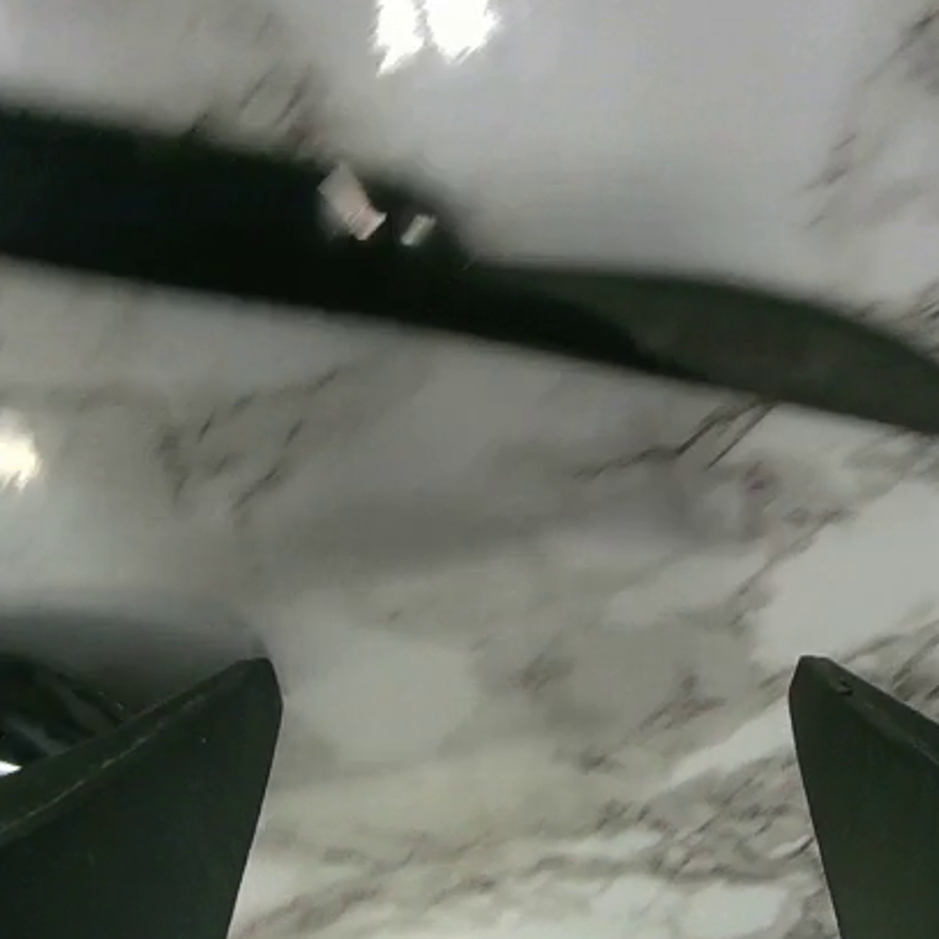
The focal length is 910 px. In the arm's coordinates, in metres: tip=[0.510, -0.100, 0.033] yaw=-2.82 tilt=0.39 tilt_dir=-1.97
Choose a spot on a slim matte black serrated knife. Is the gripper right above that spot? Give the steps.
Slim matte black serrated knife: at (194, 213)
Where the gripper would land: (510, 626)
Offset right in the picture ≈ -0.038 m
Offset up in the picture ≈ 0.074 m
Picture right, in the arm's axes = (cos(yaw), sin(yaw)) = (cos(-2.82), sin(-2.82)) = (-0.949, -0.316)
Picture up, in the arm's axes = (-sin(yaw), cos(yaw)) = (0.316, -0.949)
Move = offset right * picture right + offset up * picture up = -0.038 * (-0.949, -0.316) + 0.074 * (0.316, -0.949) = (0.059, -0.058) m
Target = tip + move = (0.510, -0.100) + (0.059, -0.058) = (0.569, -0.158) m
Length of the move = sqrt(0.059^2 + (-0.058)^2) = 0.083 m
Lined up (within 0.02 m)? 0.083 >= 0.02, so no
